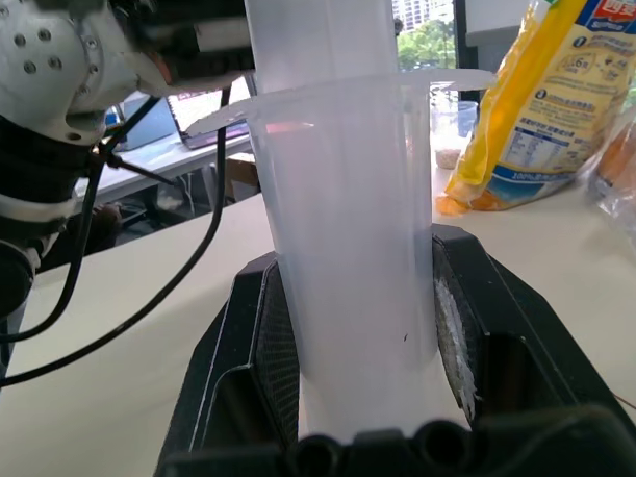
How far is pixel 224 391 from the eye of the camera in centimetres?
6.1

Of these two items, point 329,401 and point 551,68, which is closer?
point 329,401

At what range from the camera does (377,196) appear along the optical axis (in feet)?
0.250

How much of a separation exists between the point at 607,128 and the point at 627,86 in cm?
3.8

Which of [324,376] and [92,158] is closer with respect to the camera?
[324,376]

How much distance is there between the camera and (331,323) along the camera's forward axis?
8.4 cm

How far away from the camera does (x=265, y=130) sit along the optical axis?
0.076m

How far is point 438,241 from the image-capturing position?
3.29 inches

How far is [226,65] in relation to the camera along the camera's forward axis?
128mm

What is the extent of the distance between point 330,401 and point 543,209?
1.300 ft

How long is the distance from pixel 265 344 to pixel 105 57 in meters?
0.184

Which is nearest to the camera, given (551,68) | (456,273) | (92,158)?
(456,273)

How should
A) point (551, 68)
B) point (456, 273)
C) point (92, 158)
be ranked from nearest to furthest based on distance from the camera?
point (456, 273) → point (92, 158) → point (551, 68)

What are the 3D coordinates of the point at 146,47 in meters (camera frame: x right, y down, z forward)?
(-0.050, -0.056, 0.119)

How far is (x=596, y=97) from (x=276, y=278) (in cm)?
41.0

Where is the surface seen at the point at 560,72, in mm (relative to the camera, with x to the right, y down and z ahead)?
(214, -147, 360)

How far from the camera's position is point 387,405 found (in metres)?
0.090

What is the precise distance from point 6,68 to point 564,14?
0.393 m

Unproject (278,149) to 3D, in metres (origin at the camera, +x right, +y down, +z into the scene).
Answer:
(-0.007, -0.016, 0.076)

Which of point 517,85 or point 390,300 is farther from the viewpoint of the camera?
point 517,85

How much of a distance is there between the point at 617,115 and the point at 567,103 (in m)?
0.051

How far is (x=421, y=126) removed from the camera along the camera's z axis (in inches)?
2.99

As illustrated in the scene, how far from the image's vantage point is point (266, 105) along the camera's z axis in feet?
0.243
